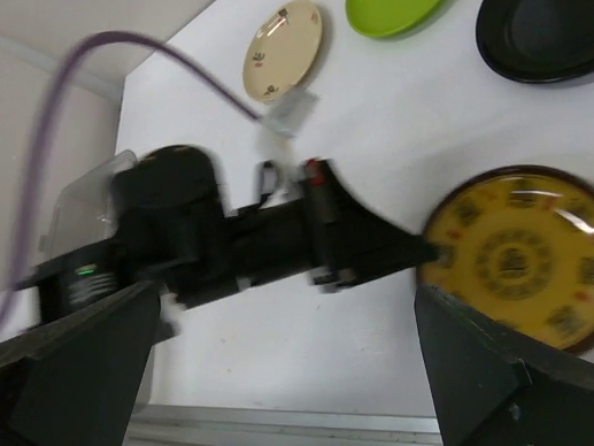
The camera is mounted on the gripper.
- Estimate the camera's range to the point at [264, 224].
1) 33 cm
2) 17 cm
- 1
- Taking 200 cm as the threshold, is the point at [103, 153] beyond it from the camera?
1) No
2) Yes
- 1
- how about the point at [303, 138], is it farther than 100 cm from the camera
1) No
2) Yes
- 1
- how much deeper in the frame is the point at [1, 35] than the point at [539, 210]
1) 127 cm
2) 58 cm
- 2
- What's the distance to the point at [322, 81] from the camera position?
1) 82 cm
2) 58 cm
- 2
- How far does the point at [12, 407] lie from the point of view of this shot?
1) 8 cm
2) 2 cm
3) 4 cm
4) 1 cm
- 1
